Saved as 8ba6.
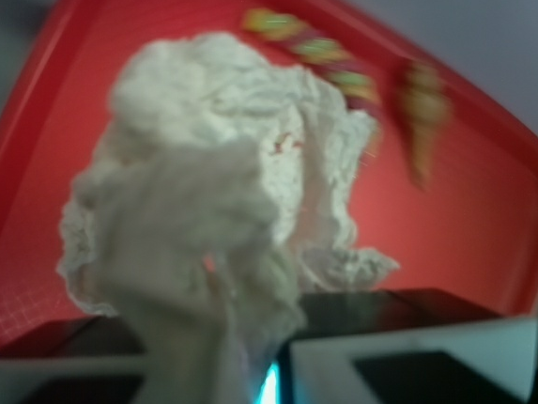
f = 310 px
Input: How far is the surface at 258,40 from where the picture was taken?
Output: 17.8 cm
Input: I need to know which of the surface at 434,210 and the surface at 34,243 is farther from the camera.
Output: the surface at 434,210
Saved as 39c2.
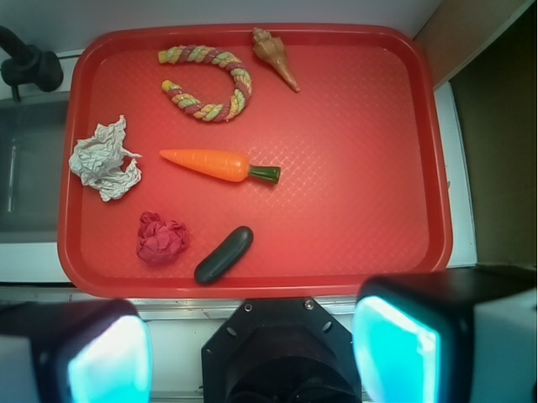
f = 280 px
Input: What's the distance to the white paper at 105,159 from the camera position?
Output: 25.9 cm
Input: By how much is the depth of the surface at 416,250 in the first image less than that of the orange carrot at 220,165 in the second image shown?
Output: 5.5 cm
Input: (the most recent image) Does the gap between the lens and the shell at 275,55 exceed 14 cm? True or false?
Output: true
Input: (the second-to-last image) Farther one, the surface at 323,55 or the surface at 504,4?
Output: the surface at 504,4
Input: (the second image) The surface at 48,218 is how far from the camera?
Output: 28.9 cm
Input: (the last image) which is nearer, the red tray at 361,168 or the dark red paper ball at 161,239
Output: the dark red paper ball
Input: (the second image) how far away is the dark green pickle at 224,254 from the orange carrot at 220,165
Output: 8.8 cm
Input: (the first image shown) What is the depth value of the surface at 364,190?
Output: 20.5 cm
